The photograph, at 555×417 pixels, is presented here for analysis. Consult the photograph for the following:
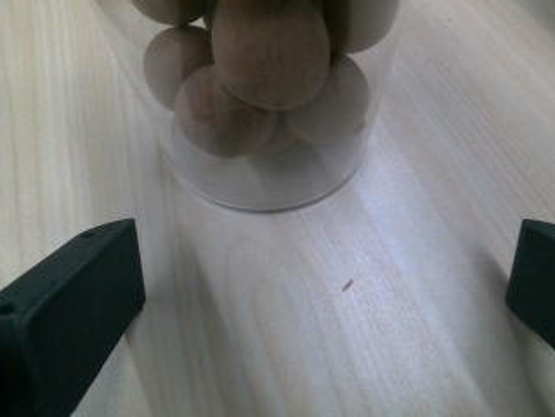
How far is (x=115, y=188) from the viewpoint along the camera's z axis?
14.8cm

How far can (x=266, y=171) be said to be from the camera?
12.4 cm

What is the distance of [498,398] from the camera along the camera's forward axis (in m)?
0.11

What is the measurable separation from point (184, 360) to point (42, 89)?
0.459ft

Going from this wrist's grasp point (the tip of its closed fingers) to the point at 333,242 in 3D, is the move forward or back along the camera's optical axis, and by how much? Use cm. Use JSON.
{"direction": "forward", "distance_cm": 2.1}

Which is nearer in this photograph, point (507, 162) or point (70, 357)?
point (70, 357)

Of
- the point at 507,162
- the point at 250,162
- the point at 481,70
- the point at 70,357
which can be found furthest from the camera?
the point at 481,70

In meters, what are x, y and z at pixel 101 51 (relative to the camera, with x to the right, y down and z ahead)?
(-0.085, -0.077, 0.186)

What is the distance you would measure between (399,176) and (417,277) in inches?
1.59

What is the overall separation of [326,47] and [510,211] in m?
0.10

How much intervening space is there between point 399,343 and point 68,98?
0.556ft

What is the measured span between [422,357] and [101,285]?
3.66 inches

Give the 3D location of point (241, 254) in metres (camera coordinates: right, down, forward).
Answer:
(-0.012, 0.016, 0.133)

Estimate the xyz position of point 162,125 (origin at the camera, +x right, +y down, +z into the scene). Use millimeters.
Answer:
(-35, -25, 117)

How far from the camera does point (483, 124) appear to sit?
0.507 feet

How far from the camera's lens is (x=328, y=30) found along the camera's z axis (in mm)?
87

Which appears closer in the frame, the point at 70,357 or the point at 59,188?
the point at 70,357

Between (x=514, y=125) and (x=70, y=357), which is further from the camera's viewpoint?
(x=514, y=125)

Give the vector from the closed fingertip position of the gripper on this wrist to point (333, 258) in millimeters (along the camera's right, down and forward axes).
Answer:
(7, 11, 18)

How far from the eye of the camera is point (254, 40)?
8.4 centimetres

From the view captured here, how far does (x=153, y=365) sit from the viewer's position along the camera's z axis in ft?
0.38

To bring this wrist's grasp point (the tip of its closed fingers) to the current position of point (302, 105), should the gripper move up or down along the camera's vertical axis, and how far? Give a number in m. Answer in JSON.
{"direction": "up", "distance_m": 0.034}

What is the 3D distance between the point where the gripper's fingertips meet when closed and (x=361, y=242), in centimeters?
2.7

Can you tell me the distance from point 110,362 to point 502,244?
0.14m

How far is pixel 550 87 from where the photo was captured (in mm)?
163

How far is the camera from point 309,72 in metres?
0.09

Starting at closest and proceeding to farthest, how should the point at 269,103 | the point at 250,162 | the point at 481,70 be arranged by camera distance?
1. the point at 269,103
2. the point at 250,162
3. the point at 481,70
